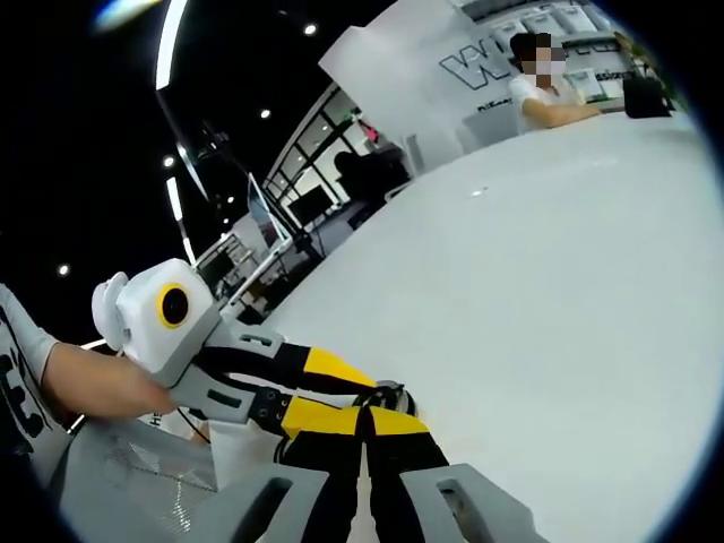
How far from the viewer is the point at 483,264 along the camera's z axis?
21.4cm

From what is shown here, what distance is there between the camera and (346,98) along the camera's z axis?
267.2 cm

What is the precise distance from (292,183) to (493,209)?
4.780m

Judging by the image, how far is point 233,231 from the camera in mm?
4371

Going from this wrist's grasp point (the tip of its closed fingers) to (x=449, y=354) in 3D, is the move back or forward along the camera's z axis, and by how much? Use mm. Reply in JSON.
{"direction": "forward", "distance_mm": 31}

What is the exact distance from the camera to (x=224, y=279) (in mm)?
3317

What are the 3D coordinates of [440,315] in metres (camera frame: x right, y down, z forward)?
(0.065, 0.023, 0.196)

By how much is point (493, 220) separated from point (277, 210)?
0.611 m

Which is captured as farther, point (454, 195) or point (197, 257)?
point (197, 257)

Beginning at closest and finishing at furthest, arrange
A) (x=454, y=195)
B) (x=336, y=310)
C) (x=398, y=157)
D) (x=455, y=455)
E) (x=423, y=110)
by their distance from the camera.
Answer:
(x=455, y=455) < (x=336, y=310) < (x=454, y=195) < (x=423, y=110) < (x=398, y=157)

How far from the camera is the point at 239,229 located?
4.429 metres

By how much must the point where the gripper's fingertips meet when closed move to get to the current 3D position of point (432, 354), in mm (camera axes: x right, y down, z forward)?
(46, -13, 41)

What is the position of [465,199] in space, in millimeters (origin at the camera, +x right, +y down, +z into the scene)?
(189, -166, 397)

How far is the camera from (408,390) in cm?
15.2

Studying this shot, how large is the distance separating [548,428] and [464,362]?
0.243 ft

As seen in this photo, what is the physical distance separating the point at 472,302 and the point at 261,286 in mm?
3635

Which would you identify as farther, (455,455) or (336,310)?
(336,310)

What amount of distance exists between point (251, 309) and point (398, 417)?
3735mm

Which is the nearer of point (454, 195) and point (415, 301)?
point (415, 301)

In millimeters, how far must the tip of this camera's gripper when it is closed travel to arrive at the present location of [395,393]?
16

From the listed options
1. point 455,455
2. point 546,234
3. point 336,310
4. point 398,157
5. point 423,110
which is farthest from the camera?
point 398,157

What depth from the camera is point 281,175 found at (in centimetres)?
429.3

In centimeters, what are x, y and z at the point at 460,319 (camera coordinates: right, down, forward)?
(7.6, 2.4, 17.6)

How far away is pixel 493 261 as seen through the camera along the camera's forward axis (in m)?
0.206

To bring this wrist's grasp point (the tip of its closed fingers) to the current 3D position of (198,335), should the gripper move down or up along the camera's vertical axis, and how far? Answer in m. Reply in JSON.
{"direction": "up", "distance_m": 0.031}

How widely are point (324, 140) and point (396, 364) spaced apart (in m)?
4.127

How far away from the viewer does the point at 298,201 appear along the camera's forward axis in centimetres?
252.6
